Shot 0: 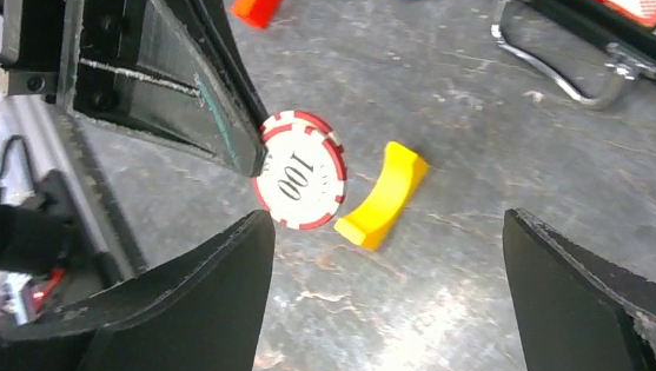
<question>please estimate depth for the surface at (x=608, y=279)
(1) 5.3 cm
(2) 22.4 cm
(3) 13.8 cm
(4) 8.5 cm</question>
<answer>4</answer>
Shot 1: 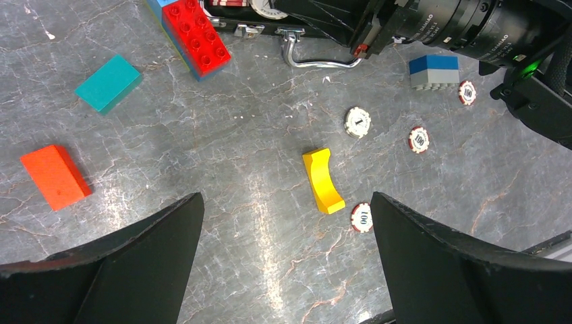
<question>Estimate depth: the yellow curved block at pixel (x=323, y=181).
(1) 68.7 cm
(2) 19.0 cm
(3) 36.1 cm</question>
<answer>3</answer>
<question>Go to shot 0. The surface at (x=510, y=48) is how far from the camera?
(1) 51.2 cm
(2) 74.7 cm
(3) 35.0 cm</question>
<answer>3</answer>
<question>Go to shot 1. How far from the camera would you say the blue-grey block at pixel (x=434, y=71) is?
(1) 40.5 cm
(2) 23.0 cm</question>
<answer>1</answer>
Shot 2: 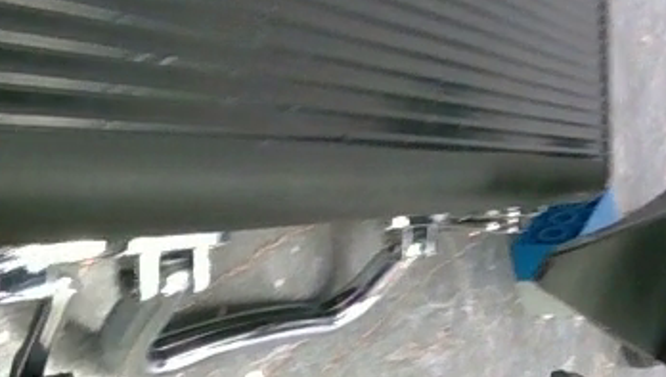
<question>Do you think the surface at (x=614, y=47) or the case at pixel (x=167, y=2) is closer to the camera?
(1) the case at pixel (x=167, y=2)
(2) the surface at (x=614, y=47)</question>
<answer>1</answer>
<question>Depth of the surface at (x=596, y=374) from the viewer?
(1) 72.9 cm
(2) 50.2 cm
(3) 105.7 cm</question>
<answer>2</answer>
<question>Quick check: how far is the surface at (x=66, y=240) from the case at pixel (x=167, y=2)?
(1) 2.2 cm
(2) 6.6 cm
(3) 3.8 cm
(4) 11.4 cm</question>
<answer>3</answer>
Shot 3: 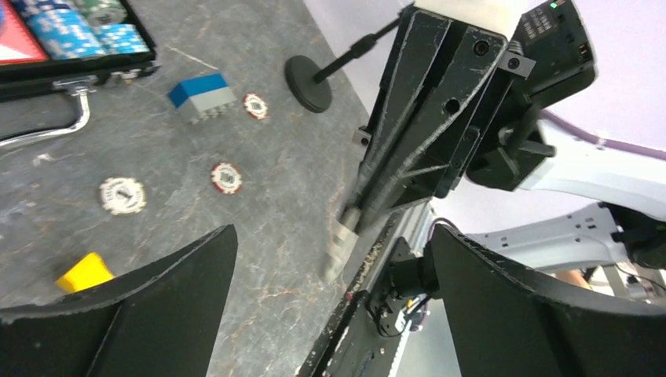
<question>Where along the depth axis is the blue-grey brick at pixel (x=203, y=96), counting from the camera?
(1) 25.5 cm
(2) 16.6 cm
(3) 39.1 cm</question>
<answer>3</answer>
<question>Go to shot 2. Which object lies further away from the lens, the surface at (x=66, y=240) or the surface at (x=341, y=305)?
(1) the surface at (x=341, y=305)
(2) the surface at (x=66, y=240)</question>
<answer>1</answer>
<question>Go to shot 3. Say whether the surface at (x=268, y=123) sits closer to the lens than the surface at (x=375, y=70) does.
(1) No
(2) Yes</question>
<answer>2</answer>
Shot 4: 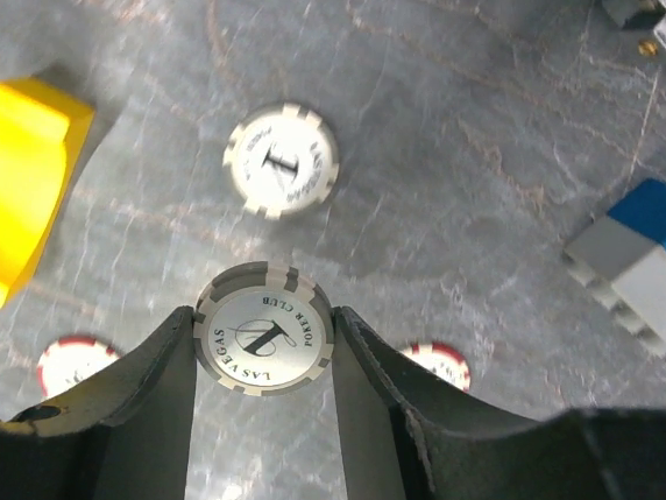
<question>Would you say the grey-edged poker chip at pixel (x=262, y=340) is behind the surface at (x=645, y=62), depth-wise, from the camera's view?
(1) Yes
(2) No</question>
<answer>2</answer>
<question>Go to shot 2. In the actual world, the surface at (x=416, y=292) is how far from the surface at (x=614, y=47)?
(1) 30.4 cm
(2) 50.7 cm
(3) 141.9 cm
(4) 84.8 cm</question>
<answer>1</answer>
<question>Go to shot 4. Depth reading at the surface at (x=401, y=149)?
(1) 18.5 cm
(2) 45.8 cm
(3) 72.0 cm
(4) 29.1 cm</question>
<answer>1</answer>
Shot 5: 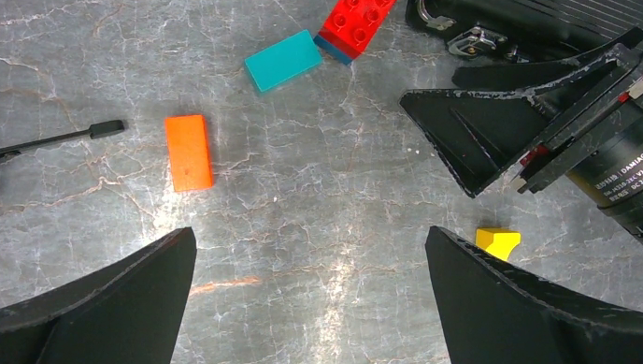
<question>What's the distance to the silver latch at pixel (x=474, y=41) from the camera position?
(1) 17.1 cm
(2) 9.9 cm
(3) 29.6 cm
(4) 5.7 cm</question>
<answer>3</answer>
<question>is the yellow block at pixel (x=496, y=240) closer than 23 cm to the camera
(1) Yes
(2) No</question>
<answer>2</answer>
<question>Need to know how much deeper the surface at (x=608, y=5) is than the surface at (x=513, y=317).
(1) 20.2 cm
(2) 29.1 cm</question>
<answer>1</answer>
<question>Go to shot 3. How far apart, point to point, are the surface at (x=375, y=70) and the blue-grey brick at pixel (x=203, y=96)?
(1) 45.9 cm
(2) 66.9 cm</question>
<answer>1</answer>
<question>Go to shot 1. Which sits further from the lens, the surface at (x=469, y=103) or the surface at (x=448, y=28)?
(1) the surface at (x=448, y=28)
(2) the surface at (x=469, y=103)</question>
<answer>2</answer>
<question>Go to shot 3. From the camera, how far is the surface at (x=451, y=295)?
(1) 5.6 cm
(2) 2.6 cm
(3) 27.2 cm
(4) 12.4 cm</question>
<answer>4</answer>
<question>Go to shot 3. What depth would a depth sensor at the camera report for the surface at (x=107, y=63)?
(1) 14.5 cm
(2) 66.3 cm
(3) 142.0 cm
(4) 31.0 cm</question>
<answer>4</answer>
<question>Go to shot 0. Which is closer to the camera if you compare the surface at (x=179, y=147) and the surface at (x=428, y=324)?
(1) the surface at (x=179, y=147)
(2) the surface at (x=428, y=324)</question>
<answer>1</answer>
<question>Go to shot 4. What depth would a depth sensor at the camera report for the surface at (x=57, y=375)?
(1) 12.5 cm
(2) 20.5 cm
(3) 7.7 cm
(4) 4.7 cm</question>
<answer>2</answer>
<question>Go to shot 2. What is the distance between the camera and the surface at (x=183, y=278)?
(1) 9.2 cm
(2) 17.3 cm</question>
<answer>2</answer>
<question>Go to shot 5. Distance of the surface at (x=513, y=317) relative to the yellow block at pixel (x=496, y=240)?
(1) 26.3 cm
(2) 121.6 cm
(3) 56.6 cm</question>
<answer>1</answer>
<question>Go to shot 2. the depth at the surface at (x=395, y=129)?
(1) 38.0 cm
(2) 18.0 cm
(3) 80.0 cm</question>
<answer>2</answer>
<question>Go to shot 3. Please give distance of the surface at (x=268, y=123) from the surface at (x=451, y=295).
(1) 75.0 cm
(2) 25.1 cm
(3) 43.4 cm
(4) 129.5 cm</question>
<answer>3</answer>
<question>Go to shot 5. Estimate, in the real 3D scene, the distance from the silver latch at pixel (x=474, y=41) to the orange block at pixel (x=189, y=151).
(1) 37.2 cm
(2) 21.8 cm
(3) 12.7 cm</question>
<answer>2</answer>
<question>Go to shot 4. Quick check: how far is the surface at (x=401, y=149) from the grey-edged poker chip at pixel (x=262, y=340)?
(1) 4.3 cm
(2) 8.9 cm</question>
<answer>2</answer>
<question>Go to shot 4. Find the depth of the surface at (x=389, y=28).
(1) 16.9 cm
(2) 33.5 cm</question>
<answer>1</answer>
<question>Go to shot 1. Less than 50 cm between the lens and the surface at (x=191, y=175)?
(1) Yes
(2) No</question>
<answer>1</answer>
